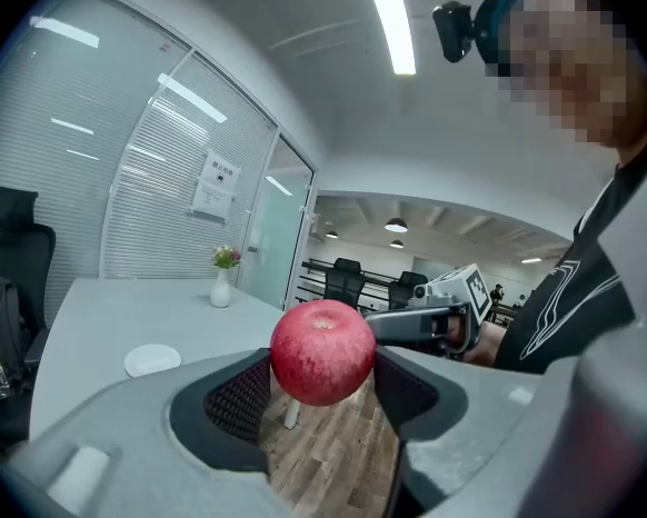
lens-to-point at 445,284 distance	0.19 m
range to the point at 386,163	2.18 m
the point at 218,171 depth	1.14 m
the point at 205,231 camera depth	1.16 m
